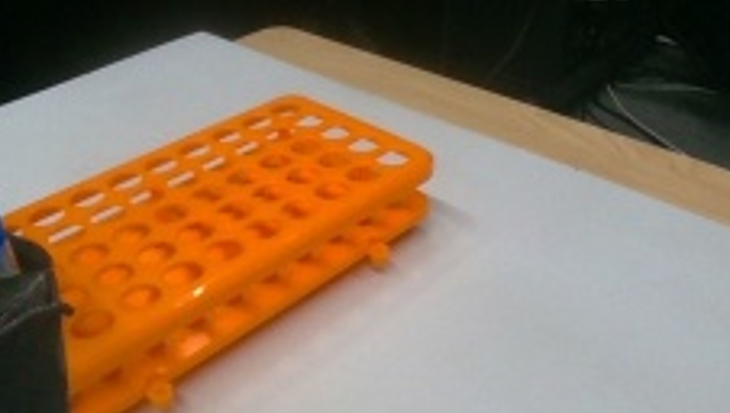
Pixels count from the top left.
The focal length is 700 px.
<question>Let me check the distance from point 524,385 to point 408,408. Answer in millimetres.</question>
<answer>53</answer>
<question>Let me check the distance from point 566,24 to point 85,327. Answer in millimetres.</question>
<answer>1557</answer>
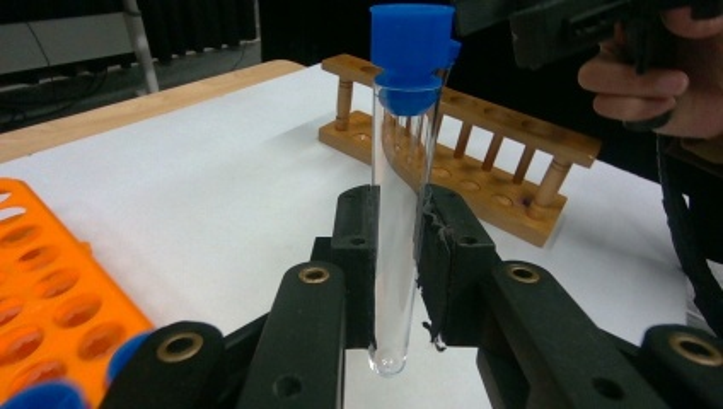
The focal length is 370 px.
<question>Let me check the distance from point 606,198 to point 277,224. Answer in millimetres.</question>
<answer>321</answer>
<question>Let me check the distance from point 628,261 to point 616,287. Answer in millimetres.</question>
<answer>39</answer>
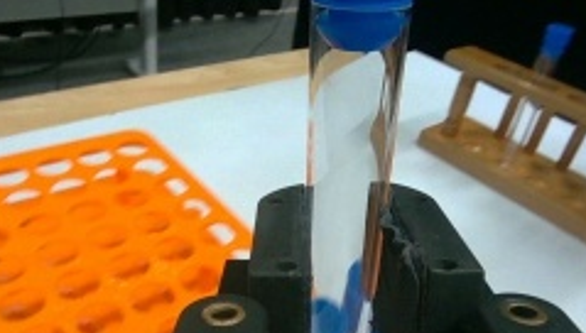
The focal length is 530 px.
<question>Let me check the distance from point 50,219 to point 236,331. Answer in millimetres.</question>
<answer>214</answer>
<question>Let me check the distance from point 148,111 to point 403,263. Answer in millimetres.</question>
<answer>403</answer>
